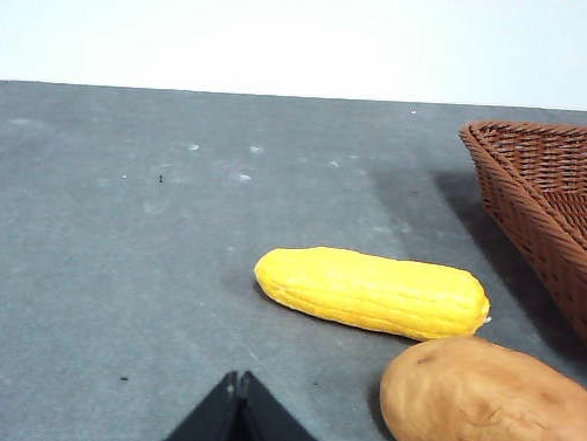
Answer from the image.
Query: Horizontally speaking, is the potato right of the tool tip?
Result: yes
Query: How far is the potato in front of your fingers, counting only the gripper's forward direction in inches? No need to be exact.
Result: 3 in along the approach axis.
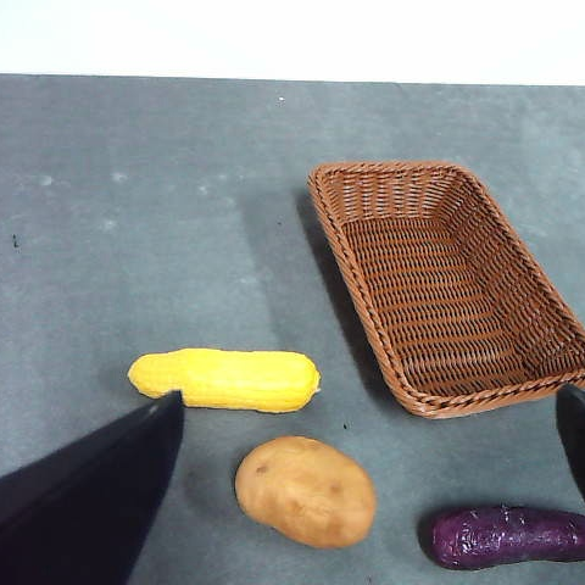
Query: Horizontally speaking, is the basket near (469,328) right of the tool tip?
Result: yes
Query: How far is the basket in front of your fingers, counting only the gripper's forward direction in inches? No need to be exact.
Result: 15 in along the approach axis.
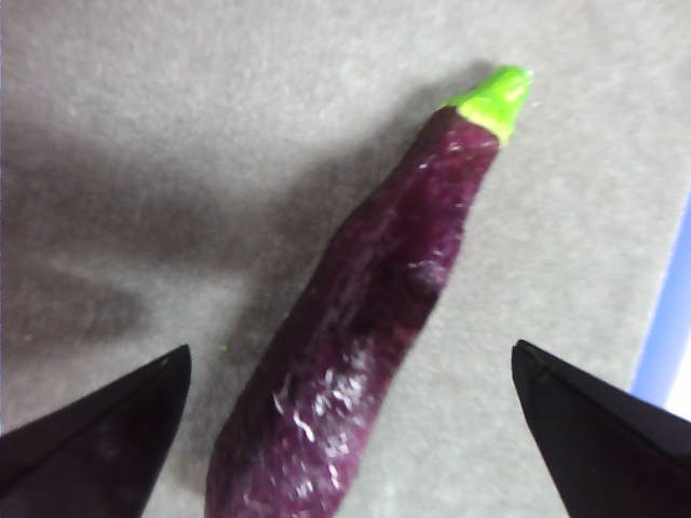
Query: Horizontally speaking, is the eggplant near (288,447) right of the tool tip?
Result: no
